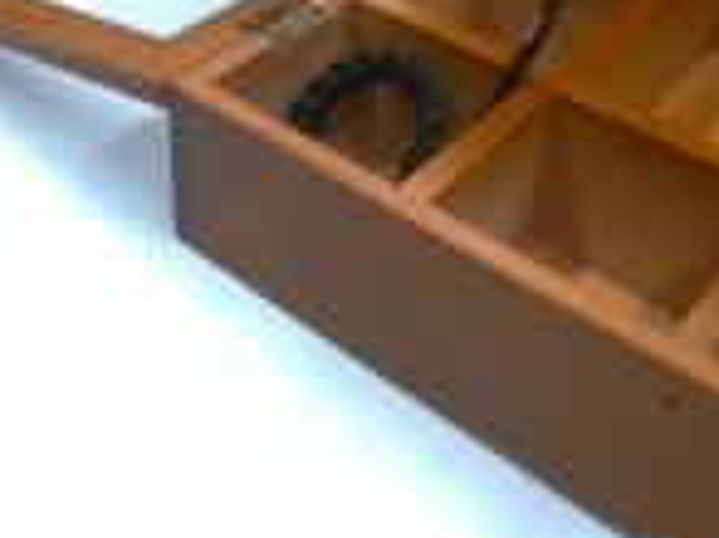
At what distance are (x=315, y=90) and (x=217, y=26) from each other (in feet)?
0.102

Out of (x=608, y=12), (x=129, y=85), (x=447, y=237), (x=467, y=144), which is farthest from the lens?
(x=608, y=12)

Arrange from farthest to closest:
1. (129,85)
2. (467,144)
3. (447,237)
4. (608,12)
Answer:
(608,12), (129,85), (467,144), (447,237)

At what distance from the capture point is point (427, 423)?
25.0 cm

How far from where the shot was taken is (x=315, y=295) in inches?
10.16

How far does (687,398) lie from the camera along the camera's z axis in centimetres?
20.0

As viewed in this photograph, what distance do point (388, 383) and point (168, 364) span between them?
0.052 metres

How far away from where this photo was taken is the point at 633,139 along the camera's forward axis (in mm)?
253

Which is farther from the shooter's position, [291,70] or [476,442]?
[291,70]

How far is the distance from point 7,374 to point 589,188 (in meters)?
0.148

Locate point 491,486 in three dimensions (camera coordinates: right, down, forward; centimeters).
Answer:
(2.9, 4.7, 23.9)

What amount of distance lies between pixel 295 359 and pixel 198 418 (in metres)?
0.028

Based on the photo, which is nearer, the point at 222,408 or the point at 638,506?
the point at 638,506

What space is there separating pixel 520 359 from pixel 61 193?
0.468ft

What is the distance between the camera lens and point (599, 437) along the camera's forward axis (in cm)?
22.1

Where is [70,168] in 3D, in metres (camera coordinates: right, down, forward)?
(-0.083, -0.029, 0.304)

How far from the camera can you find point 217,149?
0.252 m

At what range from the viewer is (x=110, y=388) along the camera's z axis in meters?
0.249

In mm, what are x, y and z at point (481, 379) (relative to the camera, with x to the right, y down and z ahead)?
(26, 23, 235)

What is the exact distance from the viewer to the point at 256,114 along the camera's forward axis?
24.3 cm

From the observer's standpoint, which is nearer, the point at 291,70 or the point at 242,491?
the point at 242,491

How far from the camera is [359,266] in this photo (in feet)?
0.792

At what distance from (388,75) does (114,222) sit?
8.4 cm
